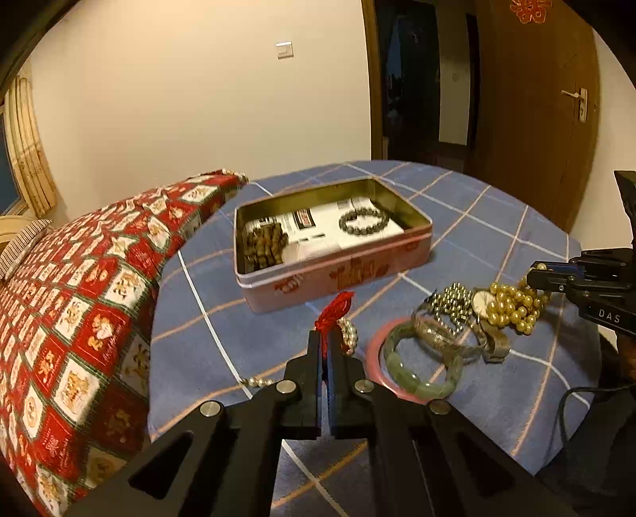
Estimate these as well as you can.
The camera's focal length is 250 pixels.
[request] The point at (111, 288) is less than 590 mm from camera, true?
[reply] Yes
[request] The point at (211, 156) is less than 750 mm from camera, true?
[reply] No
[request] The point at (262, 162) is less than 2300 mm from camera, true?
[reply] Yes
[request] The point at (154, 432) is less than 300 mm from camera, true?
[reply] Yes
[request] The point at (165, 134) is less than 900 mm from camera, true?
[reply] No
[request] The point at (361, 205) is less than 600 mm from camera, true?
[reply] Yes
